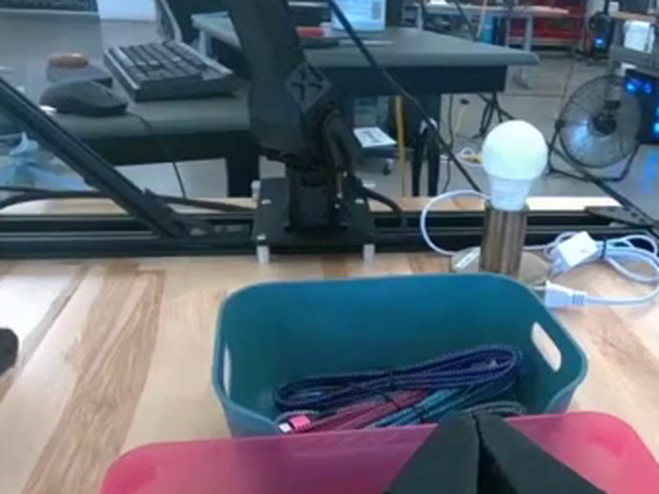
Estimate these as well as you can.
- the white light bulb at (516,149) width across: 5 cm.
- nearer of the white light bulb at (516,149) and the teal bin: The teal bin.
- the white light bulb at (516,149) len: 8 cm.
